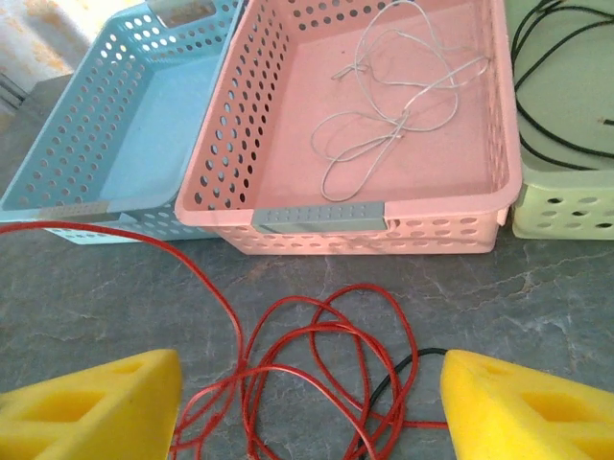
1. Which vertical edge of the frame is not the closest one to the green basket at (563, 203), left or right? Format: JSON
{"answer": "left"}
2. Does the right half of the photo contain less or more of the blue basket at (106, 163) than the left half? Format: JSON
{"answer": "less"}
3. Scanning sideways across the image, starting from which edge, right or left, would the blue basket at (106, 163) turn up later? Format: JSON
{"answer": "right"}
